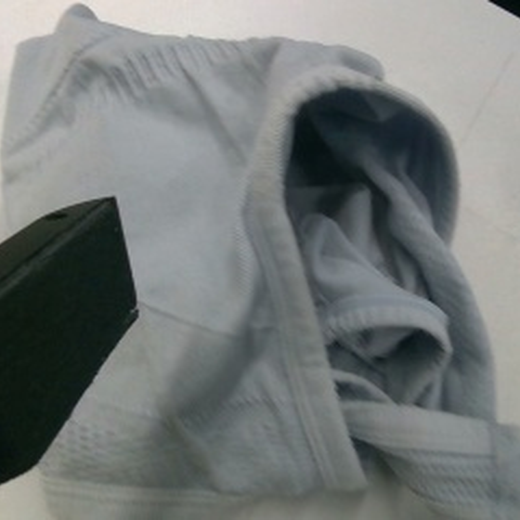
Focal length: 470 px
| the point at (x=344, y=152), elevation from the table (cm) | 4.9 |
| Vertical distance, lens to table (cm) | 20.9 |
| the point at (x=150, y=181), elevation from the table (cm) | 6.3 |
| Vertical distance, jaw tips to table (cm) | 12.2 |
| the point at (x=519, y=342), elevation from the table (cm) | 0.0 |
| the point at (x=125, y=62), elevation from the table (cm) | 6.9 |
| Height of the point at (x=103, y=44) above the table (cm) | 6.8 |
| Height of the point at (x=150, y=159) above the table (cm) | 6.4 |
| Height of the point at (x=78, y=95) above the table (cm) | 5.2 |
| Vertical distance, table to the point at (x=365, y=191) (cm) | 4.4 |
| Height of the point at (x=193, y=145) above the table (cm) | 6.6 |
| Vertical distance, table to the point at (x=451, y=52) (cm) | 0.0 |
